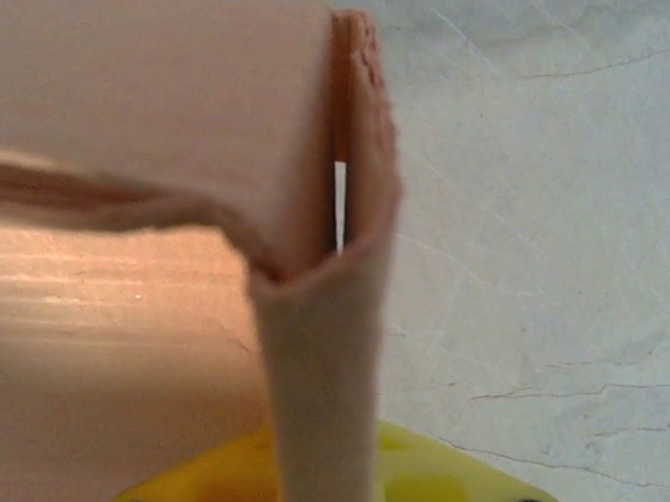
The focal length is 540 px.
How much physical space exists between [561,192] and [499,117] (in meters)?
0.032

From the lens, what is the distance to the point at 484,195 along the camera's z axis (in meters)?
0.159

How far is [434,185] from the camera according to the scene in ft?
0.505

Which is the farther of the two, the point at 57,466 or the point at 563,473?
the point at 563,473

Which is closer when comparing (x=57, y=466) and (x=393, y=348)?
(x=57, y=466)

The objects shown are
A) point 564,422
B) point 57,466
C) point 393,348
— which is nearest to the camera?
point 57,466

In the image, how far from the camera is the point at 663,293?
0.608 feet

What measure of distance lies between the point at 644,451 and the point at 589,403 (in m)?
0.033

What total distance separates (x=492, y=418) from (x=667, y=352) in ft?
0.232

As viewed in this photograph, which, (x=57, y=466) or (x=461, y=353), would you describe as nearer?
(x=57, y=466)

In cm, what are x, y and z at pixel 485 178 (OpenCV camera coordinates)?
(4.4, -2.1, 15.9)

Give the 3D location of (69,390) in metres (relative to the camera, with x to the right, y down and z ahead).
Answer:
(-0.062, 0.033, 0.125)

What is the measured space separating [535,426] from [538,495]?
0.400ft

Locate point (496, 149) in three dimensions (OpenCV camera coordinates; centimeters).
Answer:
(4.7, -3.0, 15.8)

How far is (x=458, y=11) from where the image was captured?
0.488 ft

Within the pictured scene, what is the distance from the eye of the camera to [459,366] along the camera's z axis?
0.165 meters

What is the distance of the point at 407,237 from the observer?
154mm

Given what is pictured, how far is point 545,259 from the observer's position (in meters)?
0.169

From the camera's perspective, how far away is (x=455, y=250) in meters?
0.159

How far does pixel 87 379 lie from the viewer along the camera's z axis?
12.5 centimetres

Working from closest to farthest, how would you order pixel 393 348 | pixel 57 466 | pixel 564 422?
pixel 57 466
pixel 393 348
pixel 564 422

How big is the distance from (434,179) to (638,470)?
0.132 meters
